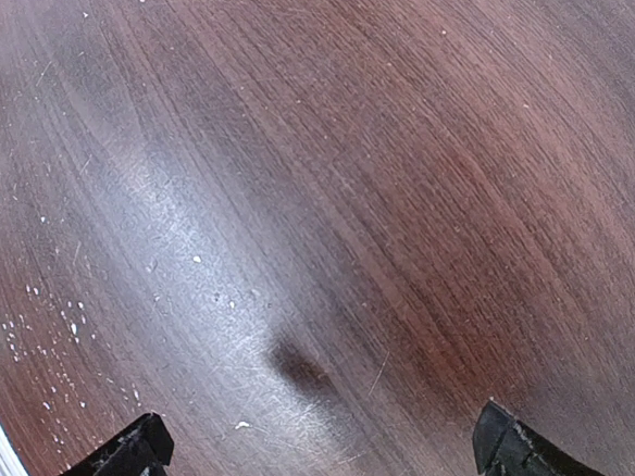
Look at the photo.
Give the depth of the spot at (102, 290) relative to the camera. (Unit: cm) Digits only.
14.8

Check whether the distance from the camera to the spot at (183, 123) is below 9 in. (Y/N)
Y.

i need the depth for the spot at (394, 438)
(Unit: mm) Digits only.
114

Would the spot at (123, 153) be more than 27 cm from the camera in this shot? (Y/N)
N.

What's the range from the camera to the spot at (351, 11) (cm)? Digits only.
11.4

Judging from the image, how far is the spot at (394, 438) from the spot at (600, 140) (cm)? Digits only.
12.2

